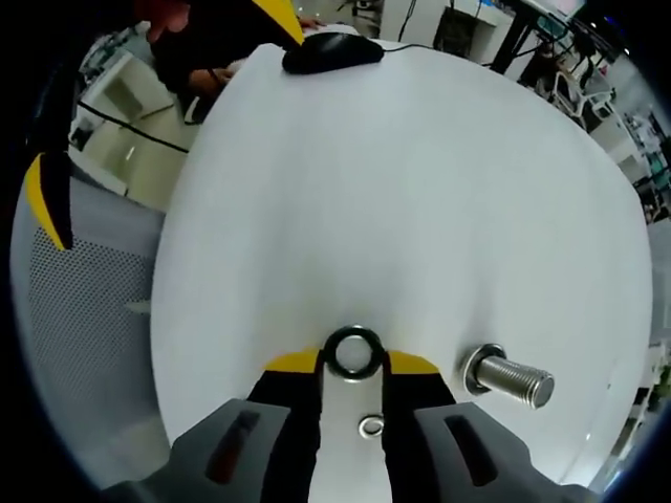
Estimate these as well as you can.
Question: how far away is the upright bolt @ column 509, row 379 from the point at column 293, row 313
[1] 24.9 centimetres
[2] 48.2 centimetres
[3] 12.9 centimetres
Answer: 3

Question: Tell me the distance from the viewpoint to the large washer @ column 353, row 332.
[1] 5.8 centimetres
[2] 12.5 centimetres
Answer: 2

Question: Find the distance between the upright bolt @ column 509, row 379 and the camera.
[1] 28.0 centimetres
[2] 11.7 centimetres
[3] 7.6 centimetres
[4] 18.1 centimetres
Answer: 3

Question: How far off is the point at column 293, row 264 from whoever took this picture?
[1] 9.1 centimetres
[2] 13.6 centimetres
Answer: 2

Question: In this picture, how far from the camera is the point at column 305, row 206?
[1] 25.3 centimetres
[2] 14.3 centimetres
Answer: 2

